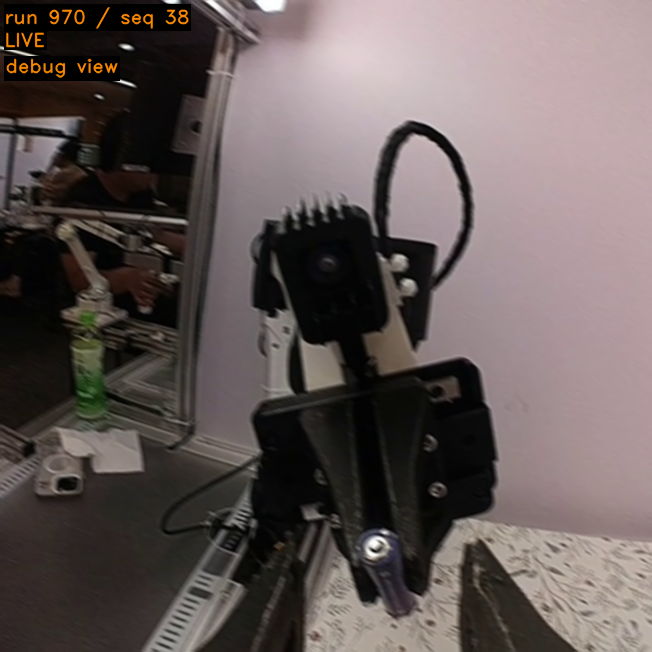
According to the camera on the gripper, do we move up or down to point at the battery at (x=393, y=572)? down
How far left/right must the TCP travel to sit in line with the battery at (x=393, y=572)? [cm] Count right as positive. +0.4
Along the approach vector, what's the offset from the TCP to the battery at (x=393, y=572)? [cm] 0.7
